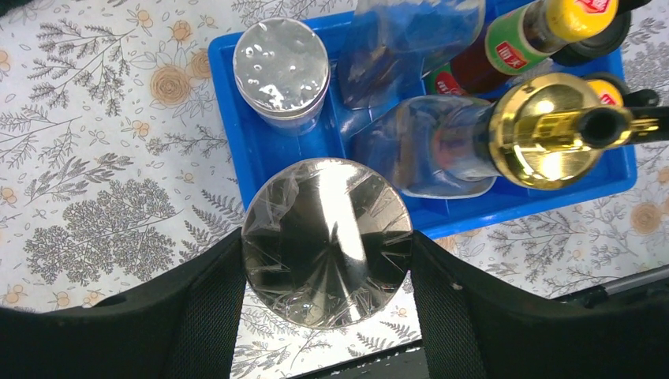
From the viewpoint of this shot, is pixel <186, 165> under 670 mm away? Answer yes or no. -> yes
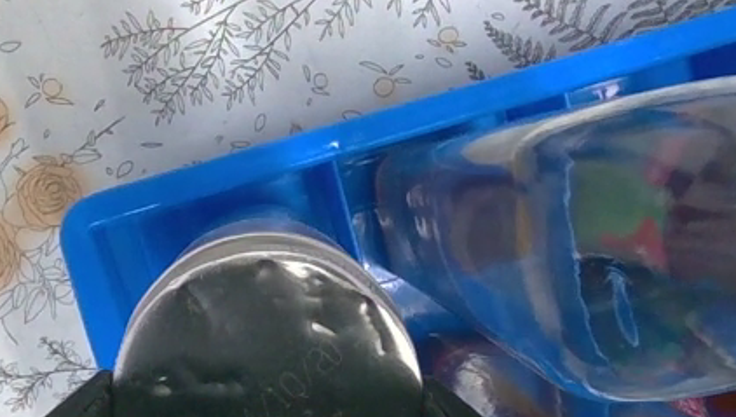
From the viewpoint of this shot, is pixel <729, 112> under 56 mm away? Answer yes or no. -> no
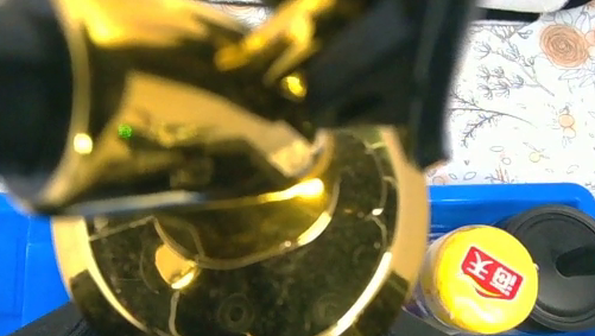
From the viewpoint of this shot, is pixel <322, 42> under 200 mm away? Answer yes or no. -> yes
